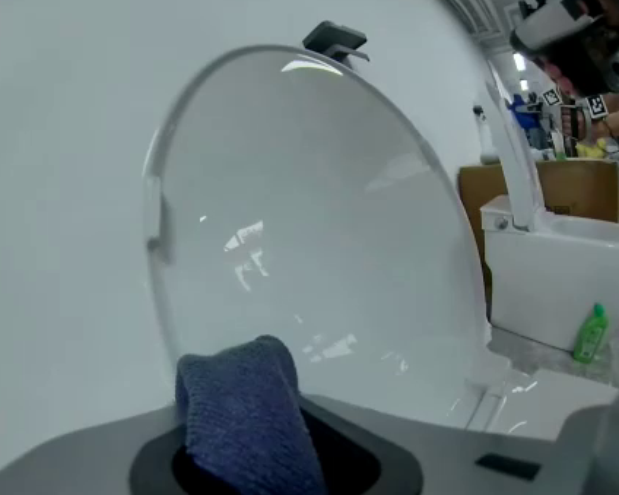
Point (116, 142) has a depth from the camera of 19.7 cm.
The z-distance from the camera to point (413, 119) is 83.5 cm.
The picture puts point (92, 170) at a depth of 17.5 cm.
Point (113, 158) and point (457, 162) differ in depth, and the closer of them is point (113, 158).
